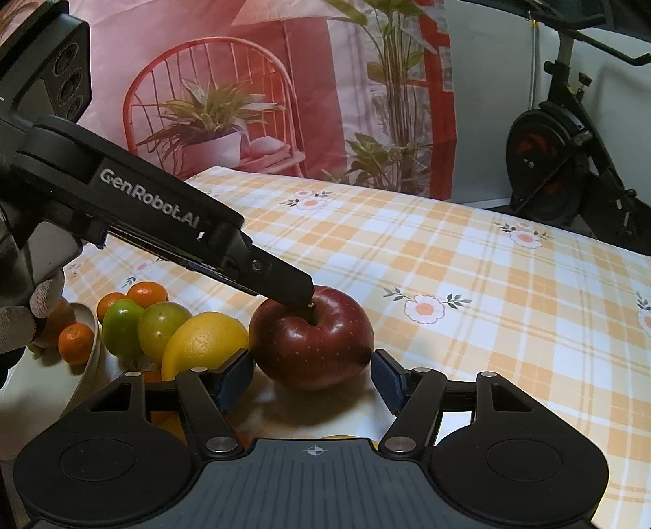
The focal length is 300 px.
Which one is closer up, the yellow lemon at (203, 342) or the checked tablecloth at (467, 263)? The yellow lemon.
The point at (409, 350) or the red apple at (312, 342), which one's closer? The red apple at (312, 342).
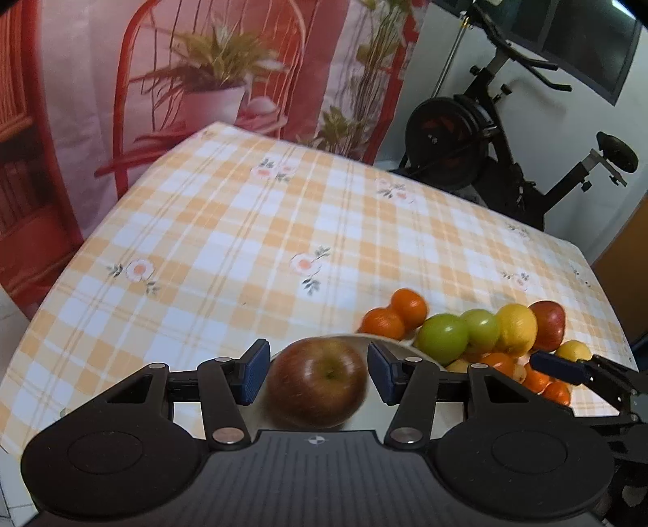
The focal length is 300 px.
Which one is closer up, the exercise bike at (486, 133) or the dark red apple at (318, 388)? The dark red apple.
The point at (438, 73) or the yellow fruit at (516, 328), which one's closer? The yellow fruit at (516, 328).
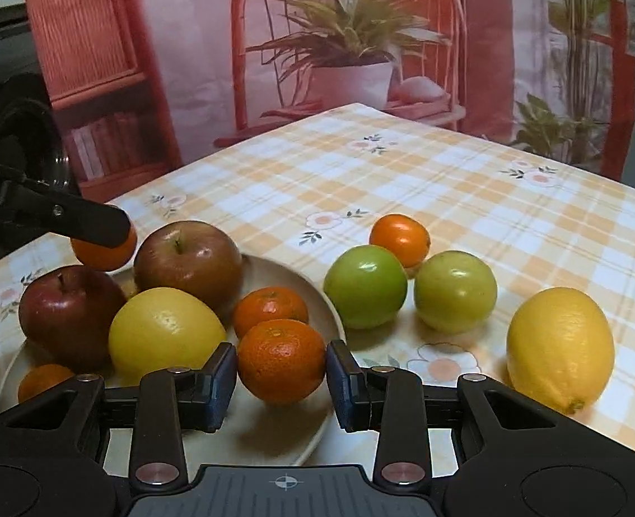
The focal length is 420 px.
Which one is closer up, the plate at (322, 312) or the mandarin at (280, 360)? The mandarin.
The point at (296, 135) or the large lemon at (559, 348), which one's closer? The large lemon at (559, 348).
